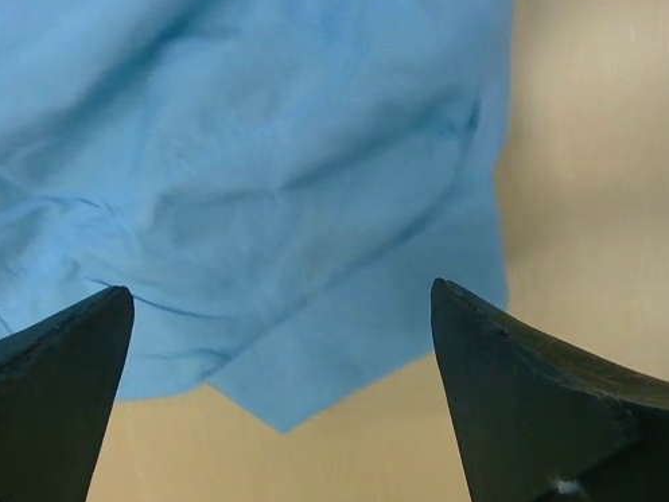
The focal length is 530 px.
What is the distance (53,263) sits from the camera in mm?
286

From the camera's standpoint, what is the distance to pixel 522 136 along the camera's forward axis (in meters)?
0.210

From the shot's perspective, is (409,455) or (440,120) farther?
(409,455)

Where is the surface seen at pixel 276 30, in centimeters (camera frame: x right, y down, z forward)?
(-2.4, -9.0, 21.2)

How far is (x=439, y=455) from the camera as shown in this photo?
0.247m

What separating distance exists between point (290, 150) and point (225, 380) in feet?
0.387

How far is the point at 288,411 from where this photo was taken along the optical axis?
0.258 meters

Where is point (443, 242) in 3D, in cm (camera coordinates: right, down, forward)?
(4.4, -0.4, 22.2)

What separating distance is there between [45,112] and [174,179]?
0.064 m

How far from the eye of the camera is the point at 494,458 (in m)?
0.106

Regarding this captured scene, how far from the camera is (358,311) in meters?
0.240

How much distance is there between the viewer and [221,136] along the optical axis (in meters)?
0.226

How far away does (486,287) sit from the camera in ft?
0.720

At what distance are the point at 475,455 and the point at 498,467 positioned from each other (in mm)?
14

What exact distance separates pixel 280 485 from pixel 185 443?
0.056 m

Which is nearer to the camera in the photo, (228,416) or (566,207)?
(566,207)

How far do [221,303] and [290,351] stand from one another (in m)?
0.041

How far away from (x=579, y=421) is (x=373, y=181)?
0.528 ft

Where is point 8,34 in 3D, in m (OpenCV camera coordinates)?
(-0.138, -0.092, 0.212)

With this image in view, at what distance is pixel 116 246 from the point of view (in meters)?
0.271

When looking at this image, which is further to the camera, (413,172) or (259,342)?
(259,342)
